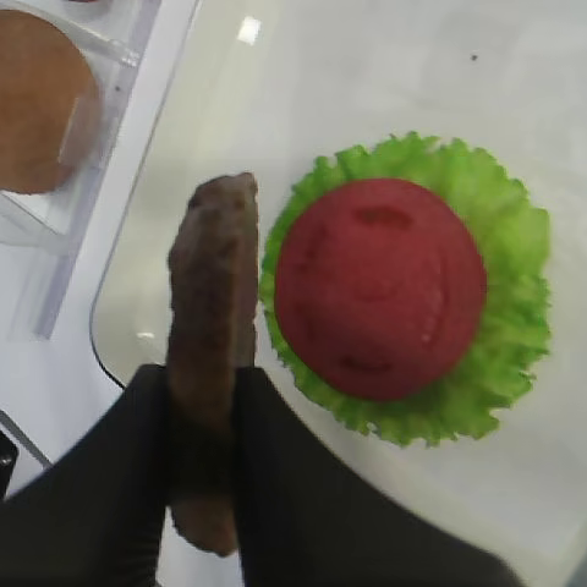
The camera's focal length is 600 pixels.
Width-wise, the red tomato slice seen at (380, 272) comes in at 81 mm.
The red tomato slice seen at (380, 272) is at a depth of 225 mm.
